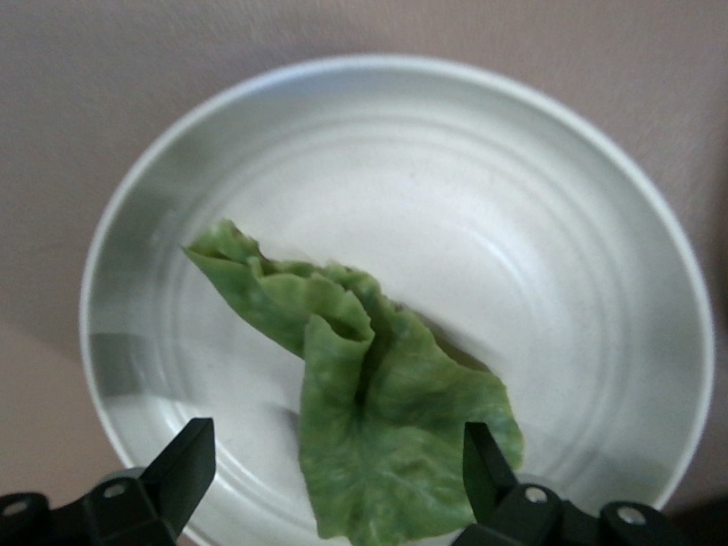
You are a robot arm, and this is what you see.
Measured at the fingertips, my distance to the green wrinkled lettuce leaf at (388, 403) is 3.0 cm.
